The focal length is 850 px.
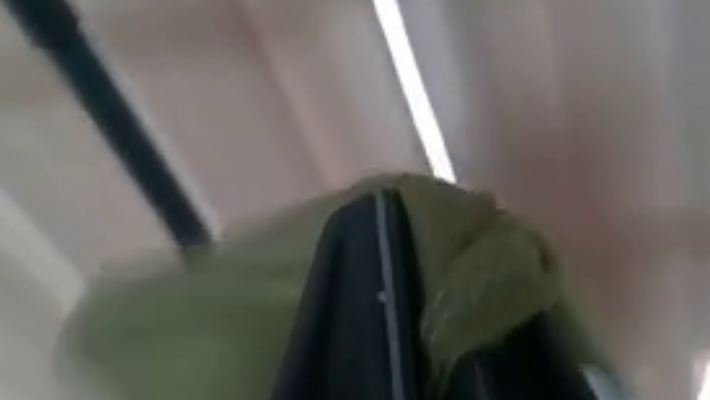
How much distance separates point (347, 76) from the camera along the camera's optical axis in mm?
671

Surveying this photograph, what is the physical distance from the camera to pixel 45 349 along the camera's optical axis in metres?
0.99

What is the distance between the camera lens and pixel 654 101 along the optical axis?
731mm

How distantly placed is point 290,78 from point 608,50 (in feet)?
0.85

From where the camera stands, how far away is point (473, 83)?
2.314 feet

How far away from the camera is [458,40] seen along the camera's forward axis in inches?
26.33

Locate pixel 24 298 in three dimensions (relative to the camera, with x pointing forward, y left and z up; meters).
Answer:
(0.926, 0.368, -0.109)

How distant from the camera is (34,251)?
845 mm

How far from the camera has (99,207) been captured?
2.663 ft

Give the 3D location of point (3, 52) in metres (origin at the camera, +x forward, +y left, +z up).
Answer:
(0.666, 0.276, 0.115)

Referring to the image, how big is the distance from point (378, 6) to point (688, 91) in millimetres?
302

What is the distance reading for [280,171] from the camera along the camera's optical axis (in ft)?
2.60

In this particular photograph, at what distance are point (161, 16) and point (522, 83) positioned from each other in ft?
1.00

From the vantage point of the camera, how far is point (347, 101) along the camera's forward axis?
695mm

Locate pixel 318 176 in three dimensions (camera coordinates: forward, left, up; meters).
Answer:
(0.800, 0.035, 0.022)
